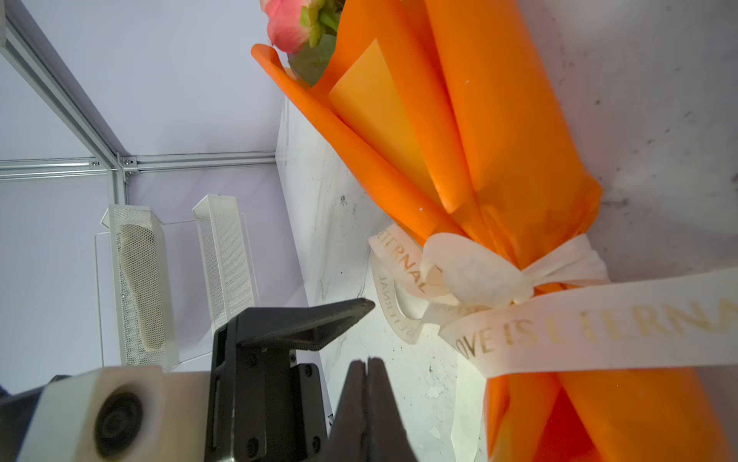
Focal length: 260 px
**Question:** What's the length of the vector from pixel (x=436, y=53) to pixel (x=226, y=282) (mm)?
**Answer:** 577

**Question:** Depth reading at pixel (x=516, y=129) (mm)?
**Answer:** 106

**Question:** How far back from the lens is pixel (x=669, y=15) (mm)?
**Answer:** 91

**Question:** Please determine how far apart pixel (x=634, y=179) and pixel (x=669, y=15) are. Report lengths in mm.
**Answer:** 54

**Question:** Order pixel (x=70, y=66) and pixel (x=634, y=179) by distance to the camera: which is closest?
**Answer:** pixel (x=634, y=179)

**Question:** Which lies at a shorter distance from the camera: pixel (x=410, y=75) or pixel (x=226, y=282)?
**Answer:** pixel (x=410, y=75)

